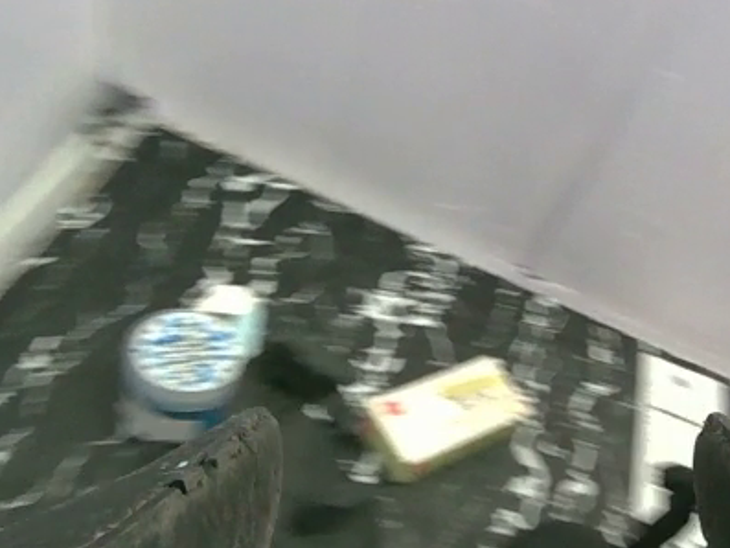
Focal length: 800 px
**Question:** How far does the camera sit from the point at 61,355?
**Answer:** Approximately 559 mm

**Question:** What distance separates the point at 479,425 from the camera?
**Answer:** Approximately 557 mm

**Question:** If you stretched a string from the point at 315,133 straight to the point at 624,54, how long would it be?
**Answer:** Approximately 268 mm

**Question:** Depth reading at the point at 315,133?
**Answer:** Approximately 701 mm

